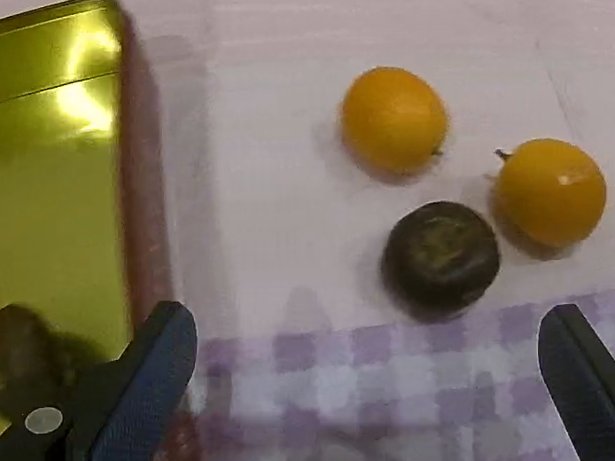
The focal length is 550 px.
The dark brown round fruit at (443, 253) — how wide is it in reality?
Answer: 37 millimetres
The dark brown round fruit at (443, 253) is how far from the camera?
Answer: 167 millimetres
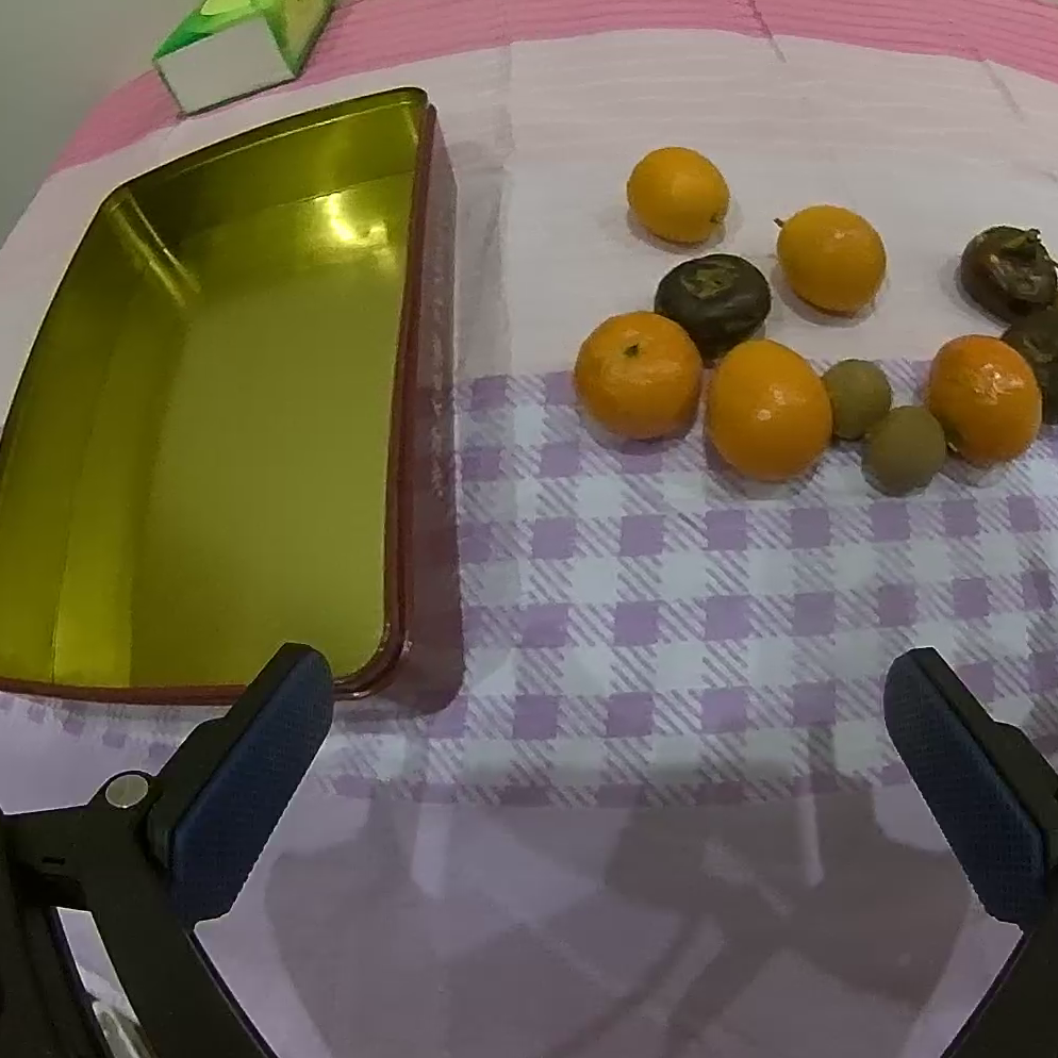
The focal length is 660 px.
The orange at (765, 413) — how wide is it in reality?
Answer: 38 millimetres
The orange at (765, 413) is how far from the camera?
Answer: 174 millimetres
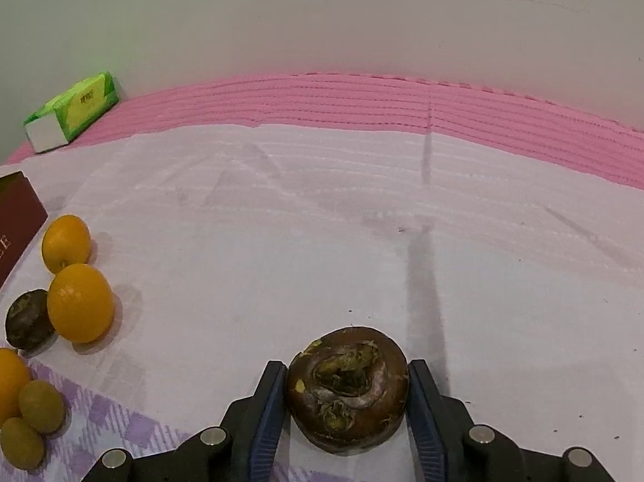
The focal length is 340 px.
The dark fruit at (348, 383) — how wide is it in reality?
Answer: 39 millimetres
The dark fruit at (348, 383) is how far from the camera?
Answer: 101 millimetres
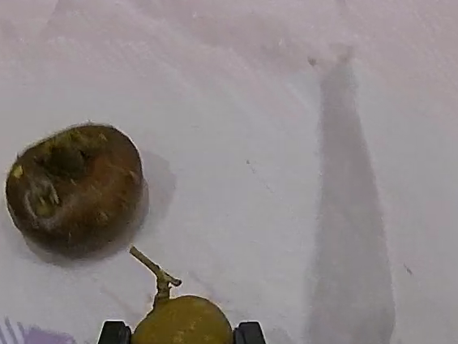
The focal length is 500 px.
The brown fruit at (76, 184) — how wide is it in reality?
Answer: 41 millimetres
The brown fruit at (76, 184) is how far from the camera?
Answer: 137 millimetres
